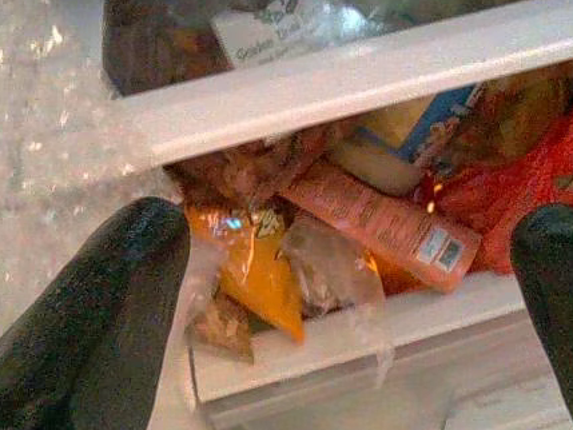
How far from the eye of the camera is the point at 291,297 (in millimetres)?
380

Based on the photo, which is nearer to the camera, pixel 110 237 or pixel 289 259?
pixel 110 237

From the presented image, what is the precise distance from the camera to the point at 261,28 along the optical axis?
0.295 m

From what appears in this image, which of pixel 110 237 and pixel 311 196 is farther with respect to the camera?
pixel 311 196

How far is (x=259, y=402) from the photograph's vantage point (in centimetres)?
40.1

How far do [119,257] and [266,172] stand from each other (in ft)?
0.813

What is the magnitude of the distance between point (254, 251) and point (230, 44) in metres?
0.135

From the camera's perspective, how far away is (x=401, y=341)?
15.30 inches

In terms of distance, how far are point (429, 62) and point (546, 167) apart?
185 millimetres

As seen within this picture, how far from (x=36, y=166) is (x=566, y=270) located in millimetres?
135

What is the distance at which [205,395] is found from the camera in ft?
1.240

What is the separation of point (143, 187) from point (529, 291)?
0.133 meters

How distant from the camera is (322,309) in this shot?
38.8 cm

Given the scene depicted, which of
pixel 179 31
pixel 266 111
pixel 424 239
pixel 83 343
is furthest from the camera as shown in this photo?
pixel 424 239

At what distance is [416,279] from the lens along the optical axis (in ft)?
1.276

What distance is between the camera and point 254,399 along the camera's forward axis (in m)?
0.399

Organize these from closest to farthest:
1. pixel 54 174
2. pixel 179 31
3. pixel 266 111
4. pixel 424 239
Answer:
pixel 54 174, pixel 266 111, pixel 179 31, pixel 424 239

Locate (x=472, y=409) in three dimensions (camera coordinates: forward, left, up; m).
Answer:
(0.599, -0.206, -0.215)

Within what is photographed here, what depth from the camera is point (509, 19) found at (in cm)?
21.1

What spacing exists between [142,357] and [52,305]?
0.016 meters

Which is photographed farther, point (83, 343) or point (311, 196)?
point (311, 196)

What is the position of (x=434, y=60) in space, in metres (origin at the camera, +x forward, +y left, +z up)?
(0.210, -0.059, 0.061)

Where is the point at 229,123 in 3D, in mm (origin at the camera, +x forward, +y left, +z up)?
(197, 20, 33)
